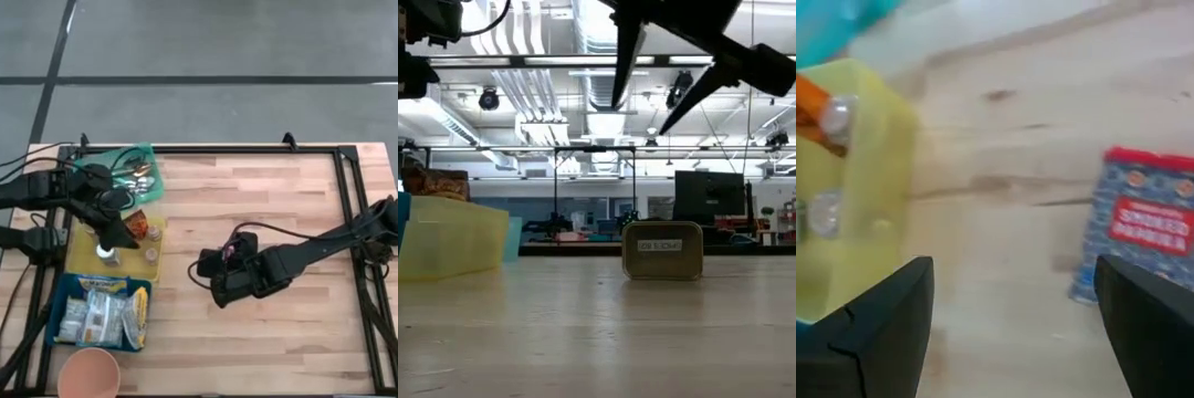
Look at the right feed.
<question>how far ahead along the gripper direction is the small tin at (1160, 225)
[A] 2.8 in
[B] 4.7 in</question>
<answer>A</answer>
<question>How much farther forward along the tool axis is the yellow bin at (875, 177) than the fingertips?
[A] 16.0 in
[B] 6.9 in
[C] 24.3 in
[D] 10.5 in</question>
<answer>B</answer>
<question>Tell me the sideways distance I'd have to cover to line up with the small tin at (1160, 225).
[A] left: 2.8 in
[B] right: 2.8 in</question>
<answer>B</answer>
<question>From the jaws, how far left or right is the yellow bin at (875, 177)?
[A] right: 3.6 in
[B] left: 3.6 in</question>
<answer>B</answer>
